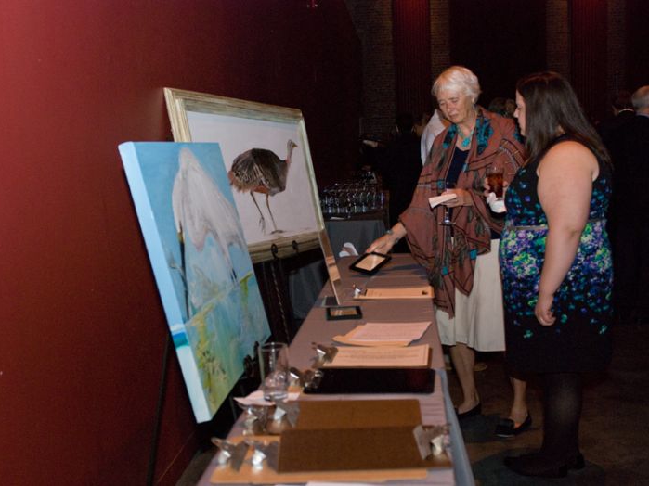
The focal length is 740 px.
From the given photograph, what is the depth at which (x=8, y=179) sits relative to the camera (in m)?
1.79

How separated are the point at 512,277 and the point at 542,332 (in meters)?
0.22

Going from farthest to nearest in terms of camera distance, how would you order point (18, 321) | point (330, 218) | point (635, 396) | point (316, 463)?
point (330, 218) > point (635, 396) > point (18, 321) > point (316, 463)

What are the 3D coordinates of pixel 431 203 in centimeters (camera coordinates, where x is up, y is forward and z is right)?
(17, 313, 45)

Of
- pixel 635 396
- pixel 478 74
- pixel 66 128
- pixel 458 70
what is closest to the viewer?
pixel 66 128

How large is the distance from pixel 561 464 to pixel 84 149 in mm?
2150

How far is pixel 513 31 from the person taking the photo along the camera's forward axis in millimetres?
13357

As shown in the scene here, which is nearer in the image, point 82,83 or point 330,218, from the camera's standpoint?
point 82,83

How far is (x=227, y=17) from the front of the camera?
3.83 m

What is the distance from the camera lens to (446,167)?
3358 mm

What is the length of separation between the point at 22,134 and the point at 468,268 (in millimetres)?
2091

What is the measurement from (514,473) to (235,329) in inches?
64.1

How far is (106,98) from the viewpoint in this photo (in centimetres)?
243

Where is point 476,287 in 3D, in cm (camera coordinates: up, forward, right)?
(-21, 340, 70)

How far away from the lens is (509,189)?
8.68 feet

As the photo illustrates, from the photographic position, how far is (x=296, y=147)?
3.56 metres

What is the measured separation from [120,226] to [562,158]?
149 centimetres

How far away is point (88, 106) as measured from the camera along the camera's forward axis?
2.29m

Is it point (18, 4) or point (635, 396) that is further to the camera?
point (635, 396)

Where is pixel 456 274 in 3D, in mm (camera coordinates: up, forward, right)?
(-144, 3416, 608)

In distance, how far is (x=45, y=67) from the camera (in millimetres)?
2023

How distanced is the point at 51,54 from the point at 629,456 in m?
2.80

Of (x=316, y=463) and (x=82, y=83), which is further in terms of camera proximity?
(x=82, y=83)
